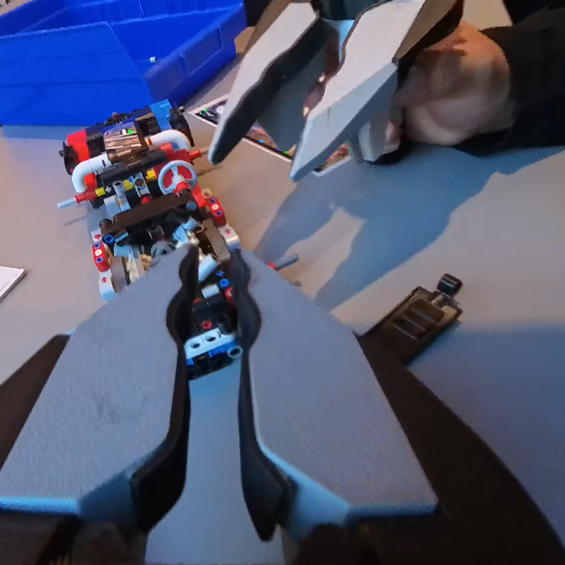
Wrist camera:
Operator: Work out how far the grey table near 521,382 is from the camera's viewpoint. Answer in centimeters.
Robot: 19.8 centimeters
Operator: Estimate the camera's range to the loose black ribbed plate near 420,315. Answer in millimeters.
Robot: 223 millimeters
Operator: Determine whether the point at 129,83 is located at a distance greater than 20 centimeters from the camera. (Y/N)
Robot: Y
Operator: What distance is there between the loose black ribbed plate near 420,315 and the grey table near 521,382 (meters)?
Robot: 0.048 meters
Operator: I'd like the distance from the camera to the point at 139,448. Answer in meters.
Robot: 0.068 meters
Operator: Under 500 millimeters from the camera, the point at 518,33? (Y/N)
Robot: Y
